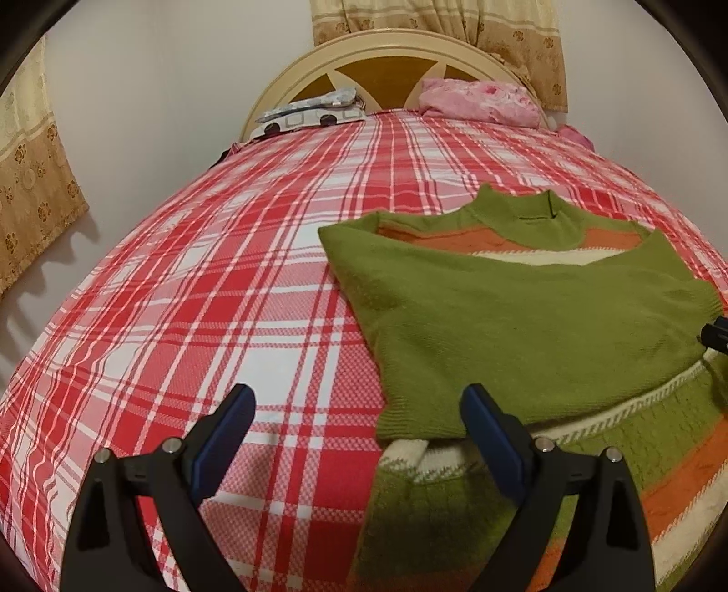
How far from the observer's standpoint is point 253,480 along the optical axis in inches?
4.54

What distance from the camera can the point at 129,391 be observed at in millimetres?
161

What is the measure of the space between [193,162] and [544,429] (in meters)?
2.210

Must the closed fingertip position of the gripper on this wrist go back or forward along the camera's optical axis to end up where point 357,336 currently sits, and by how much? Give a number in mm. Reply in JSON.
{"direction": "forward", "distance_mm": 46}

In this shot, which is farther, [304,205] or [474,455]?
[304,205]

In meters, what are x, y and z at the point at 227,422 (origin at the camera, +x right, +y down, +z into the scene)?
(-0.046, 0.040, 0.087)

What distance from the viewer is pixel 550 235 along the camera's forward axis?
8.70 inches

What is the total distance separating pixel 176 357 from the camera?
0.599 feet

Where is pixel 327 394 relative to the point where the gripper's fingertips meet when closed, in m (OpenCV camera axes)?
(-0.016, 0.011, 0.019)

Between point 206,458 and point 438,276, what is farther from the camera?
point 438,276

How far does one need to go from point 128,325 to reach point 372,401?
0.870 feet

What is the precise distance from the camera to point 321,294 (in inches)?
8.26

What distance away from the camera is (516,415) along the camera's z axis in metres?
0.098

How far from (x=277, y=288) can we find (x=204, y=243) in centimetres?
17.5

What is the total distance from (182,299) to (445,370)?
0.245 metres

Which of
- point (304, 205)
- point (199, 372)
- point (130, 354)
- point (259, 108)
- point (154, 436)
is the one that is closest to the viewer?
point (154, 436)

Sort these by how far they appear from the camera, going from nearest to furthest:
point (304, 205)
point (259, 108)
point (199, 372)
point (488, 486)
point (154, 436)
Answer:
1. point (488, 486)
2. point (154, 436)
3. point (199, 372)
4. point (304, 205)
5. point (259, 108)

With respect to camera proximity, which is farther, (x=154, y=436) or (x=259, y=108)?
(x=259, y=108)

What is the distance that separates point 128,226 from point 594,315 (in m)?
1.805

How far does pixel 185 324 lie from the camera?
0.685ft

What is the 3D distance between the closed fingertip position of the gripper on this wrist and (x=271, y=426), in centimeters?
5.4

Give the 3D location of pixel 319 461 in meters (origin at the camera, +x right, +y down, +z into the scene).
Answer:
(-0.018, 0.073, 0.121)

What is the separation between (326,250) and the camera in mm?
202

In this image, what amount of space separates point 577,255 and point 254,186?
1.669 ft

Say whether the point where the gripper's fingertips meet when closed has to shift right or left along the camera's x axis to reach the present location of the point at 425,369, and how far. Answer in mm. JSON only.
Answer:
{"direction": "right", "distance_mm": 31}

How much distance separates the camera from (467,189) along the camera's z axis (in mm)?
323

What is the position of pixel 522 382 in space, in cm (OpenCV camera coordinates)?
(7.6, 3.2, 10.7)
